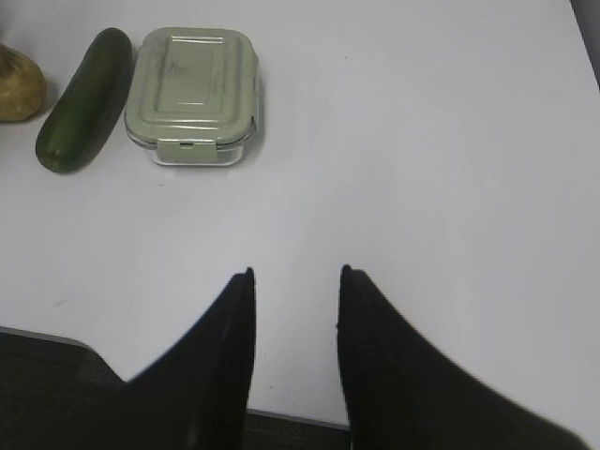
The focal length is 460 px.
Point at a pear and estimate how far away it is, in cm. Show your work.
Location: (19, 84)
Endpoints: (23, 54), (23, 121)
Size in the image = 121 - 54 = 67 px
Physical size ~ 5.8 cm
Distance from the camera = focal length * physical size / size in the image = 460 * 5.8 / 67 = 39.8 cm
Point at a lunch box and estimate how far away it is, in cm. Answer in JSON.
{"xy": [191, 93], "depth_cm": 38.0}
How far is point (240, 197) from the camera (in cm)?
39.7
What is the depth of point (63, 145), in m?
0.372
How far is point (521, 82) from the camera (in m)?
0.507
